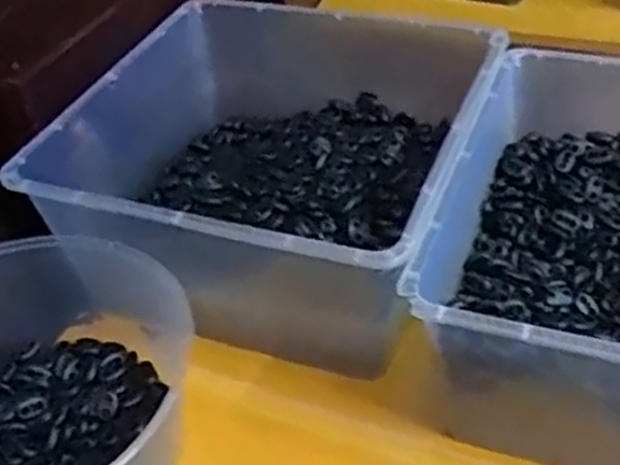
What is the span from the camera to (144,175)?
2.326ft

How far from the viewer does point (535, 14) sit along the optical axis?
975 millimetres

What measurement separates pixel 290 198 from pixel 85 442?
0.25 meters

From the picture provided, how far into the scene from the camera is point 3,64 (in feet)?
1.97

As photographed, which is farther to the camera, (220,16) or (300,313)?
(220,16)

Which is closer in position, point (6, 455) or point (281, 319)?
point (6, 455)

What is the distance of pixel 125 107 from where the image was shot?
0.68m

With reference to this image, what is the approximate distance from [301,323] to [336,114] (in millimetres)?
214

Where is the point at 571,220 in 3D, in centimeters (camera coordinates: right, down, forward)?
(19.2, -0.9, 59.7)

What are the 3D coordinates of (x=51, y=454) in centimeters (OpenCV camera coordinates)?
(-17.2, 14.8, 53.4)

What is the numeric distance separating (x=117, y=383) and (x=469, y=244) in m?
0.27

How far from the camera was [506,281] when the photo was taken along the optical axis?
21.54 inches

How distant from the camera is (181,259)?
0.59 m

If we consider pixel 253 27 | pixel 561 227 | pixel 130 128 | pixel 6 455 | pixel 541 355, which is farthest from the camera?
pixel 253 27

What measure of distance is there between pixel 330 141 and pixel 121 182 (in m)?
0.18

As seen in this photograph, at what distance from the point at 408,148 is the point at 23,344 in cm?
34.9

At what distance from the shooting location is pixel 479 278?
54.3cm

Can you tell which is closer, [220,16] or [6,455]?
[6,455]

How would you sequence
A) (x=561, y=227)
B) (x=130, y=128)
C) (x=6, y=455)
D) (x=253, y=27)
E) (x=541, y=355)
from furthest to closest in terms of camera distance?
1. (x=253, y=27)
2. (x=130, y=128)
3. (x=561, y=227)
4. (x=6, y=455)
5. (x=541, y=355)

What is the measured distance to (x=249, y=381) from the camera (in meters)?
0.57

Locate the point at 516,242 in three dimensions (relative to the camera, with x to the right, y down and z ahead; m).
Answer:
(0.146, 0.007, 0.575)

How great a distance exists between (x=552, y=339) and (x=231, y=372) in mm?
238

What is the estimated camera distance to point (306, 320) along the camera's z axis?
63.6 cm
